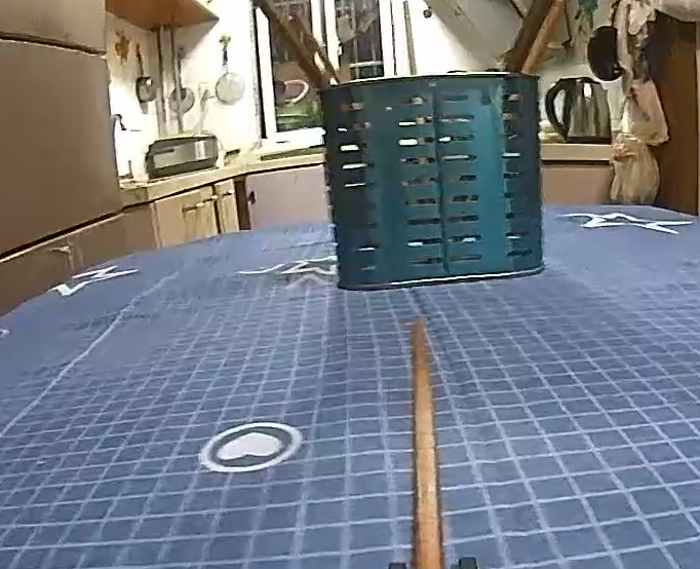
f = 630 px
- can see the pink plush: No.
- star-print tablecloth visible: Yes.
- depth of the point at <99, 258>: 1160 millimetres.
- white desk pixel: No white desk visible.
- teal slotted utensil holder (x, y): <439, 181>
